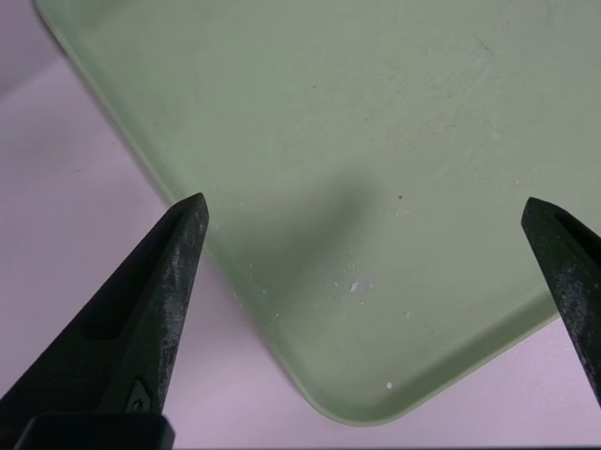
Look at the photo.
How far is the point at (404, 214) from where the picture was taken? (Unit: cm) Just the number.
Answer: 19.8
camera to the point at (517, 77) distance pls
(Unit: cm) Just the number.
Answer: 19.0
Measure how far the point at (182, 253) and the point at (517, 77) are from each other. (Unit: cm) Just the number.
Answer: 17.4
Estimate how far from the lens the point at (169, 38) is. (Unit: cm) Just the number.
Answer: 19.6
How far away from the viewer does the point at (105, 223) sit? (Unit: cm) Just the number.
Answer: 20.7
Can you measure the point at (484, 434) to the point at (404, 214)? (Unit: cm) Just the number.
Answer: 12.1
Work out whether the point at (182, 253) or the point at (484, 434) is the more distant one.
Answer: point at (484, 434)
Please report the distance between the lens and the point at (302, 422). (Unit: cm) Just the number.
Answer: 21.2
